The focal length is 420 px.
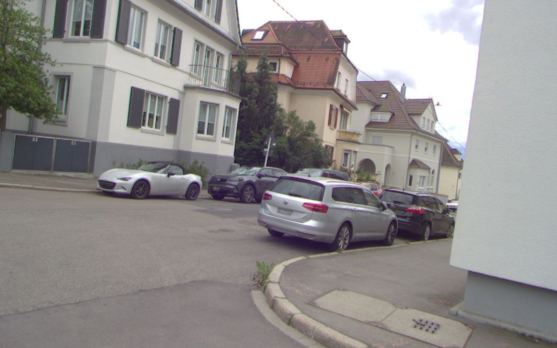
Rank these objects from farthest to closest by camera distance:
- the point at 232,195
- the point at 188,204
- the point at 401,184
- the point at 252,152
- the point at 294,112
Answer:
the point at 401,184
the point at 294,112
the point at 252,152
the point at 232,195
the point at 188,204

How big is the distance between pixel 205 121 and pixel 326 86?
14402 millimetres

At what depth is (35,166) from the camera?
1479cm

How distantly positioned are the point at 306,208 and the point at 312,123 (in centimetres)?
1978

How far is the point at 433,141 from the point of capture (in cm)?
5792

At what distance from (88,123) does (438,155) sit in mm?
53058

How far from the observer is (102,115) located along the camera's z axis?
16.6 m

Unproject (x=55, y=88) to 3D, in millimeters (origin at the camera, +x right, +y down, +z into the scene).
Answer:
(-9571, -3530, 17622)

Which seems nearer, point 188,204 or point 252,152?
point 188,204

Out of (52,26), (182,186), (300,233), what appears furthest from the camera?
(52,26)

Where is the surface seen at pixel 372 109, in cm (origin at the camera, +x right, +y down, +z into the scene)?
(1228, -820, 5481)

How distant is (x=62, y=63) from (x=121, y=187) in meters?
8.04

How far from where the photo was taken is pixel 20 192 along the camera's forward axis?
1131 cm

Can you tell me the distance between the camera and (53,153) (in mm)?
15172

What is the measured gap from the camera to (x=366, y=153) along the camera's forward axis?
5169 centimetres

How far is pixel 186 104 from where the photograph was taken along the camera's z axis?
21.7 metres

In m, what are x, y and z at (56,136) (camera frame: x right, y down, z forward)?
(-9.37, -1.51, 17.39)

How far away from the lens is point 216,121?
22158mm

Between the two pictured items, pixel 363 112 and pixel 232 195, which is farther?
pixel 363 112

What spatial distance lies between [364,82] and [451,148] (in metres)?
24.9

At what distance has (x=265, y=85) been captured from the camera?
99.6ft

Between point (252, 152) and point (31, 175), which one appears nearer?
point (31, 175)

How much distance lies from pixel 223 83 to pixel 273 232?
1733 centimetres
